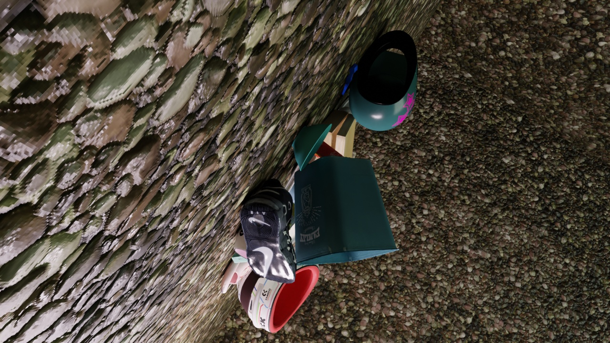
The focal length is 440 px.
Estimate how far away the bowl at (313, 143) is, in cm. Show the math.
Edges: (331, 125), (299, 169)
Real span parallel to the image plane ~ 11.9 cm
Span in the image = sqrt((331 - 299)**2 + (169 - 125)**2) = 54 px
Distance = focal length * real span / span in the image = 440 * 11.9 / 54 = 97.0 cm
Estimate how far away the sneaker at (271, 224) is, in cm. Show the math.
Edges: (273, 178), (278, 282)
Real span parallel to the image plane ~ 22.2 cm
Span in the image = sqrt((278 - 273)**2 + (282 - 178)**2) = 104 px
Distance = focal length * real span / span in the image = 440 * 22.2 / 104 = 93.9 cm
